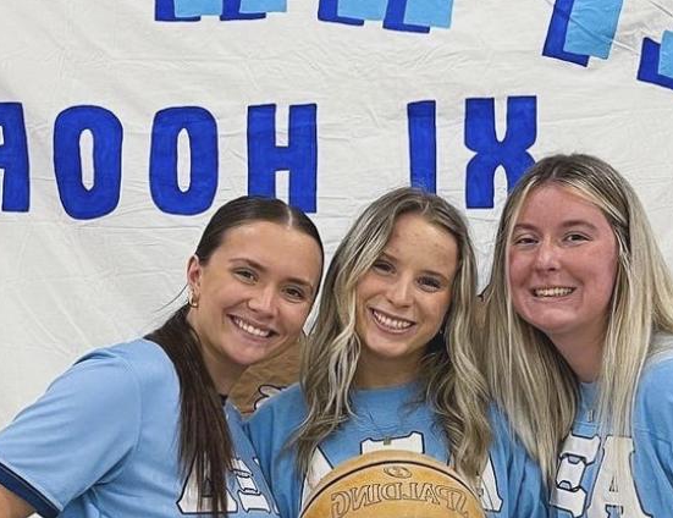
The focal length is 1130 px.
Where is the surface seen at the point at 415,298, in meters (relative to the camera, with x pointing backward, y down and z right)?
(-1.51, 0.05, 0.11)

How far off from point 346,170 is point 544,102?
392 millimetres

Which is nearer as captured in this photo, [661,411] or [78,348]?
[661,411]

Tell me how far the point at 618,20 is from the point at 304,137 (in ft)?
2.05

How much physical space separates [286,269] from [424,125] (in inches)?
28.8

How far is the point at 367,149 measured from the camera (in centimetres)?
213

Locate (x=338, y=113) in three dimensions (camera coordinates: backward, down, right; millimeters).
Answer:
(-2140, -273, 5)

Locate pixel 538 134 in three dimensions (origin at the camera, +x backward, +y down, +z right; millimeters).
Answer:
(-2111, -232, 377)

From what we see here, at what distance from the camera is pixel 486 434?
1517 mm

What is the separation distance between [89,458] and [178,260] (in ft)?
2.81

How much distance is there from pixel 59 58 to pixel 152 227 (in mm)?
353

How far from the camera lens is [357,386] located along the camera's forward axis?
1584mm

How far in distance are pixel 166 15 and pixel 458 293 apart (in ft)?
2.97

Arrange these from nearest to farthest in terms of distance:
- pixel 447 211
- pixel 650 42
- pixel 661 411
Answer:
pixel 661 411 → pixel 447 211 → pixel 650 42

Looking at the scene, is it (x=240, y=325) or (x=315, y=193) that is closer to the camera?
(x=240, y=325)

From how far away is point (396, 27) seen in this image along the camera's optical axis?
213 cm

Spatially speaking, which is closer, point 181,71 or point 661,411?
point 661,411

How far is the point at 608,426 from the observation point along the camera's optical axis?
55.0 inches

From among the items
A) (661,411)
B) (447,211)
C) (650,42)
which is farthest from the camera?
(650,42)

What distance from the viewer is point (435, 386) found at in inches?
61.4

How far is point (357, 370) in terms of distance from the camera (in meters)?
1.58

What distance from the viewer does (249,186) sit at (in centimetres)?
215

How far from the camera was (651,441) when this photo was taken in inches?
52.8
